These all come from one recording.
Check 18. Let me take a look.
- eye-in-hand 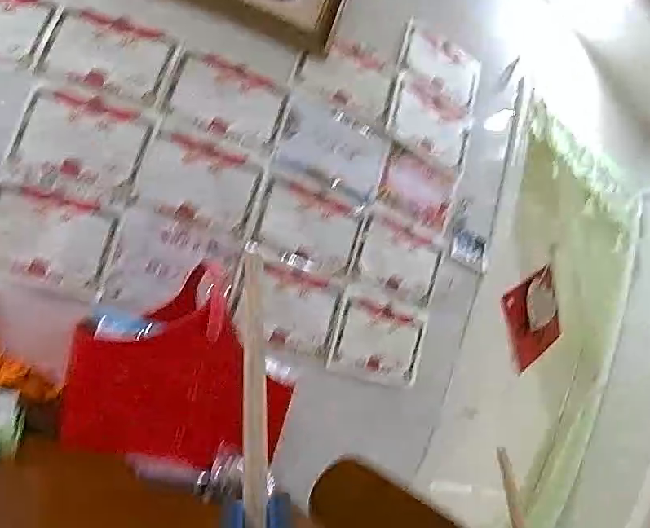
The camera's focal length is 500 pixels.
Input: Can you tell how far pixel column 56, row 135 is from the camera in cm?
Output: 89.3
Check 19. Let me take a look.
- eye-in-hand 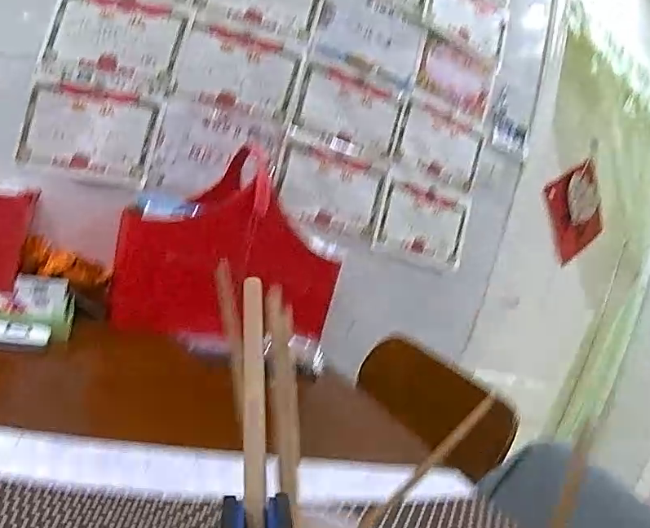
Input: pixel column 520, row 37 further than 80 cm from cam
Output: yes
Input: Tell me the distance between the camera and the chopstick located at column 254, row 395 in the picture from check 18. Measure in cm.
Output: 13.9
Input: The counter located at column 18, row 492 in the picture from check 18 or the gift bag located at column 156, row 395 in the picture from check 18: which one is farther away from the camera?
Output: gift bag
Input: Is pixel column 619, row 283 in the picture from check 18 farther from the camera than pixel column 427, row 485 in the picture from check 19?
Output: yes
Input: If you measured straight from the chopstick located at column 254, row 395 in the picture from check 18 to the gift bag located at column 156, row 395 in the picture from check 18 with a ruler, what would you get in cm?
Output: 73.8
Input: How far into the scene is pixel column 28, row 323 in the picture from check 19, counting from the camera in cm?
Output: 66.6
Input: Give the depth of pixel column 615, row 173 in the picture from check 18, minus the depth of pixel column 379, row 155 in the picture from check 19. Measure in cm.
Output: 69.1
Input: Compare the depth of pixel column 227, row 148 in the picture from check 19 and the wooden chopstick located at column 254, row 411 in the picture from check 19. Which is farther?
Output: pixel column 227, row 148 in the picture from check 19
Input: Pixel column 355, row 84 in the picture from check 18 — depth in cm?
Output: 123.7
